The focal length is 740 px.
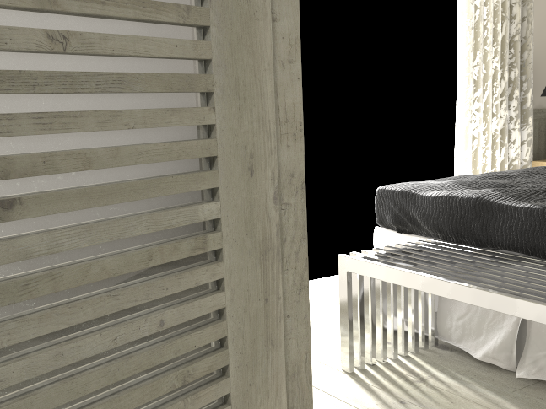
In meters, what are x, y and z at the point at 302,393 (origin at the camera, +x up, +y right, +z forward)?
(-0.48, 0.08, 1.85)

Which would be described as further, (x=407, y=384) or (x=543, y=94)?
(x=543, y=94)

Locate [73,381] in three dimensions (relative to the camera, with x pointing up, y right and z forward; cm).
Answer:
(-31, -35, 130)

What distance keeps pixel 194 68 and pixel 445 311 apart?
2.49 m

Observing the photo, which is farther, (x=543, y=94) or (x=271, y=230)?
(x=543, y=94)

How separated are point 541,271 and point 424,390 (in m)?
0.73

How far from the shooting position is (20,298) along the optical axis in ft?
3.97

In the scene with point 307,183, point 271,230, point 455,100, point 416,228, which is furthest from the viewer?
point 455,100

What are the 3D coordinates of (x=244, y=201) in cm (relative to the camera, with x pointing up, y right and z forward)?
(0, -6, 164)

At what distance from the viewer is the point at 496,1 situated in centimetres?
568

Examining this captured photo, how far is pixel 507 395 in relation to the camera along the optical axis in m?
3.05

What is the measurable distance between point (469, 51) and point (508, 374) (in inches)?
119

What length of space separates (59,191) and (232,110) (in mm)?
464

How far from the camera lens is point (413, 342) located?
11.9ft

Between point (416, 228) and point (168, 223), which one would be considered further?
point (416, 228)

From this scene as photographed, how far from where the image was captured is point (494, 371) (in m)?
3.33

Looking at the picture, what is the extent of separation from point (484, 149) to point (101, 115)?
16.1 ft

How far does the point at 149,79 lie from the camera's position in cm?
141

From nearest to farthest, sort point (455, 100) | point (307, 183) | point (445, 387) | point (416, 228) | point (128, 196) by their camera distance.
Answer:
point (128, 196)
point (445, 387)
point (416, 228)
point (307, 183)
point (455, 100)

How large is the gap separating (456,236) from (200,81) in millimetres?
2374

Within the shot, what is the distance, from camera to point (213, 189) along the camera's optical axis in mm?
1585

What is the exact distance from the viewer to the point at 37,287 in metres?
1.23

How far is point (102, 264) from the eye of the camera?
134 centimetres
